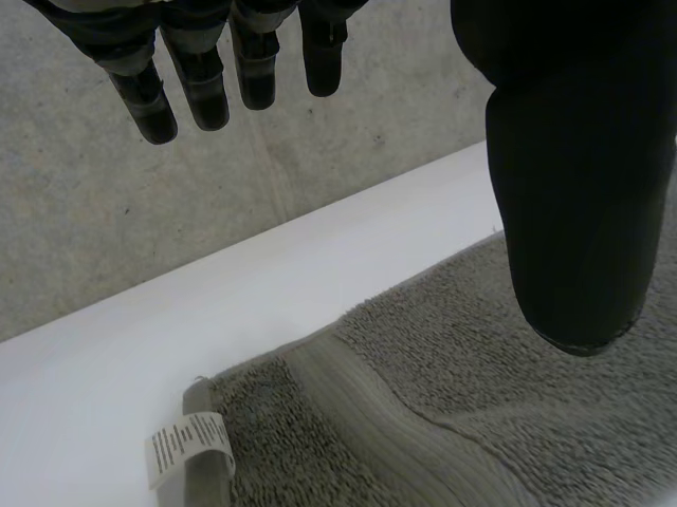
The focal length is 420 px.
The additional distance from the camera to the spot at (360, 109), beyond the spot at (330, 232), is 4.2 inches.
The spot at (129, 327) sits 19.0 inches from the camera.
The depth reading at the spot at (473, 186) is 25.0 inches.
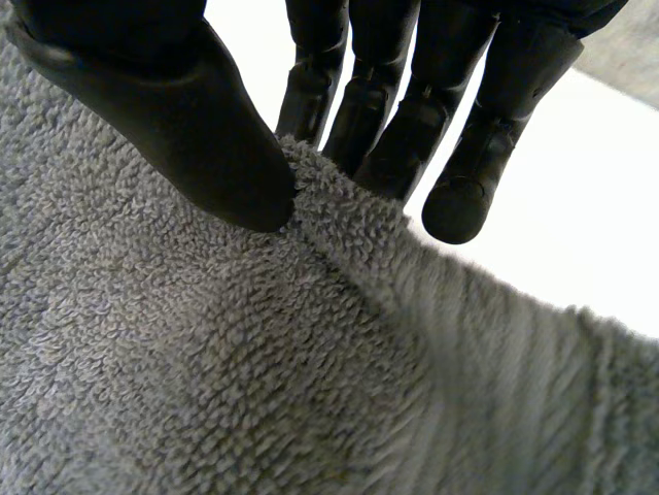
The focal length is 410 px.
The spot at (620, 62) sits 18.2 inches from the camera.
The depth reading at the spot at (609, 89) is 17.9 inches.
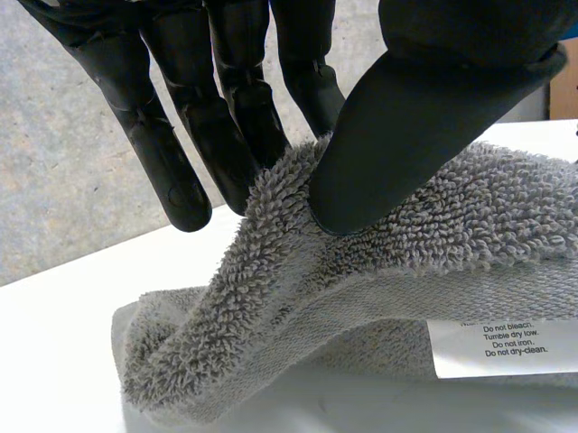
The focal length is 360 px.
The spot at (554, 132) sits 25.3 inches from the camera.
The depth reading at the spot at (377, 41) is 32.2 inches.
